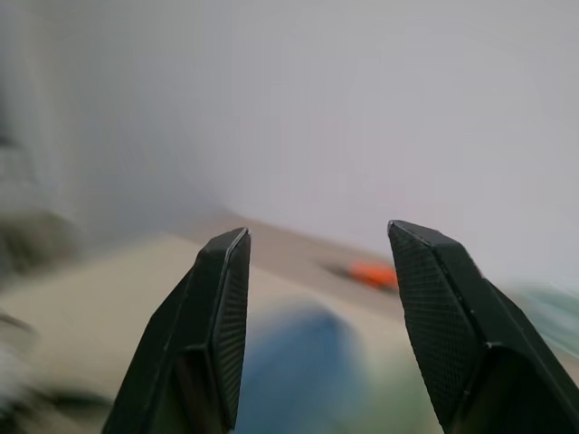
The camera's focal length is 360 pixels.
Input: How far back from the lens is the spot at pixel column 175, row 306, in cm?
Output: about 6.6 cm
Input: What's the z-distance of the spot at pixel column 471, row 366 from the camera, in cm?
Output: about 6.0 cm
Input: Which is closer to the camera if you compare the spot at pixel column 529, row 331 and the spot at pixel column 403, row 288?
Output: the spot at pixel column 529, row 331
